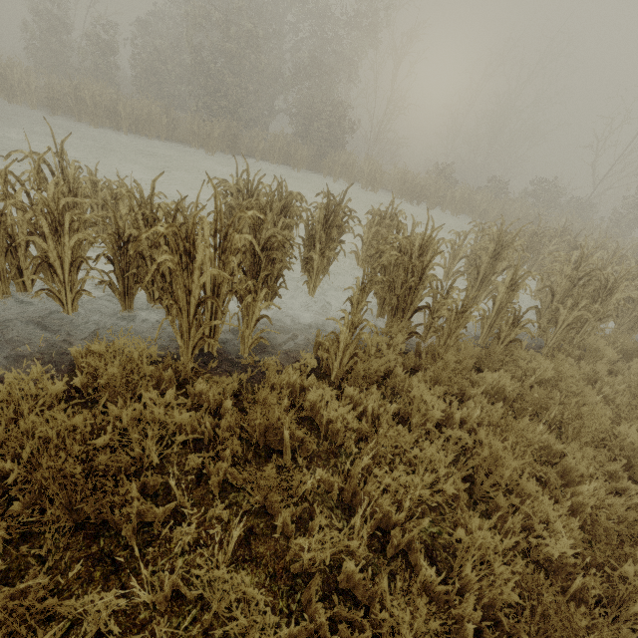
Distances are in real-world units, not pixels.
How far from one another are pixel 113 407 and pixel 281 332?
2785 mm

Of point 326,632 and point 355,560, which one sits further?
point 355,560

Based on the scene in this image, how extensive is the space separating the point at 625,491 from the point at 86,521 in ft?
17.9

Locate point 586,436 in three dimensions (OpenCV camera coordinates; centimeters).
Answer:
(332, 145, 396)

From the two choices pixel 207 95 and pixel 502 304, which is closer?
pixel 502 304

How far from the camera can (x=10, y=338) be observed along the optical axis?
143 inches

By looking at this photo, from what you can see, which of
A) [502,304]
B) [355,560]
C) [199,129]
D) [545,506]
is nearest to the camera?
[355,560]

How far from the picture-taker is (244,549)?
2391mm

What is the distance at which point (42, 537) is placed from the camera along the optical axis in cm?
218

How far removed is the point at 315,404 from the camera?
355 cm

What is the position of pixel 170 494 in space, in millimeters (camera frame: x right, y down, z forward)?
(-1202, 1428, 2590)

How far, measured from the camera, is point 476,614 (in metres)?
2.09

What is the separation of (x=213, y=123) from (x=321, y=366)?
18.3m

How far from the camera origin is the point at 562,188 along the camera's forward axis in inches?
871

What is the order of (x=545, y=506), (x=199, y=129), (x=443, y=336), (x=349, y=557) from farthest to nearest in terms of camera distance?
(x=199, y=129) > (x=443, y=336) > (x=545, y=506) > (x=349, y=557)

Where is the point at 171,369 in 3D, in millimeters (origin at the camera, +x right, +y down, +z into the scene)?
(-1658, 568, 3598)

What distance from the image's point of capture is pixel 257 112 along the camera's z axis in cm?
2286

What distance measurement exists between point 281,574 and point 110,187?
6.45 metres

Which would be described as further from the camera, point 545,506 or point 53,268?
point 53,268

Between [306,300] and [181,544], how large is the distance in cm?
441

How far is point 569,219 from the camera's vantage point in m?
18.0
